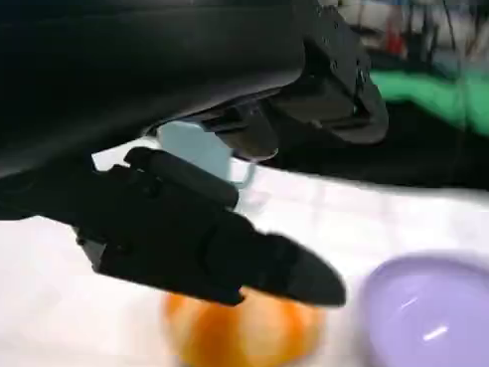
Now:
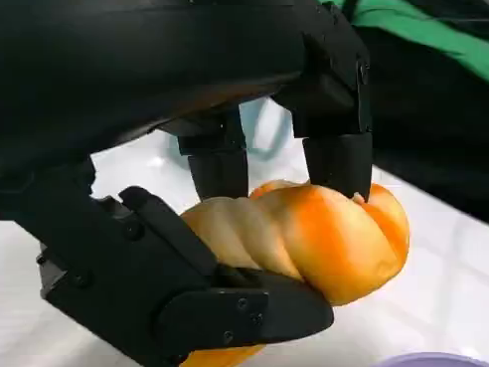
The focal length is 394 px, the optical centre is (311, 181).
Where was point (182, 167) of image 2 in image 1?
hidden
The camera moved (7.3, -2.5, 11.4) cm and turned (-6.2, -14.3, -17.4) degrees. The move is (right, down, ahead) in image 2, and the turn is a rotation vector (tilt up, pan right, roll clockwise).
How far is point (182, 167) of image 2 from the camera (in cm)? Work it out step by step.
In image 1: hidden, so can't triangulate
Depth ~ 32.5 cm
